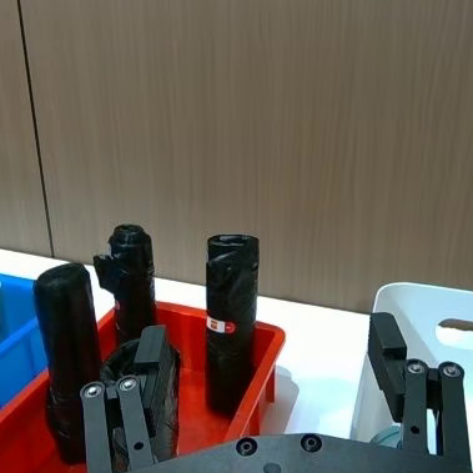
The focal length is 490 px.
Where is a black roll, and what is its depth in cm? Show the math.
Pixel: (232, 255)
Opposite edges: (232, 235), (232, 413)
Span in pixels = 413 - 235 = 178 px
Physical span ≈ 16.4 cm
Distance from the camera = focal length · physical span / span in pixels = 490 · 16.4 / 178 = 45.1 cm
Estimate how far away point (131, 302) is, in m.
0.457
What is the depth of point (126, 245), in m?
0.448
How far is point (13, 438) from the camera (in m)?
0.364
